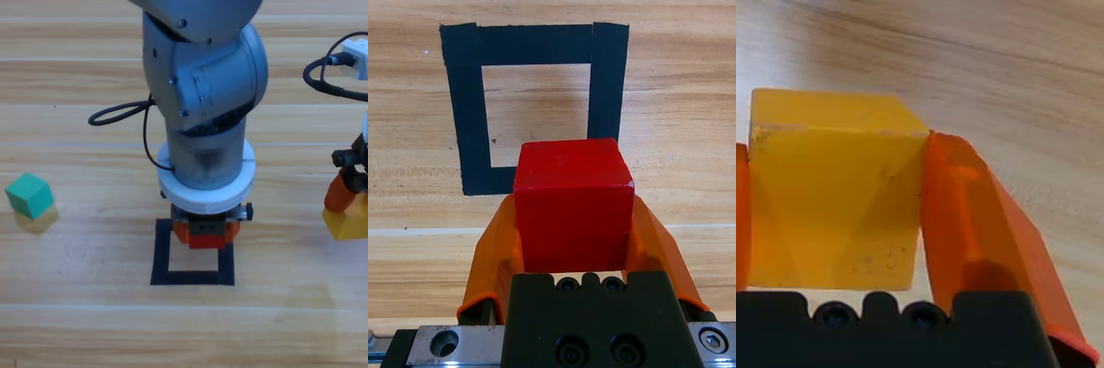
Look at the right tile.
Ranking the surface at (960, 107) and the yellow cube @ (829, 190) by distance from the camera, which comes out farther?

surface at (960, 107)

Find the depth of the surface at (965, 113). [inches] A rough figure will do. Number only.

10

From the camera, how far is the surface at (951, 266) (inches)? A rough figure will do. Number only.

5

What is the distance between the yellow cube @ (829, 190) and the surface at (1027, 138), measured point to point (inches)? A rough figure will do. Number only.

5

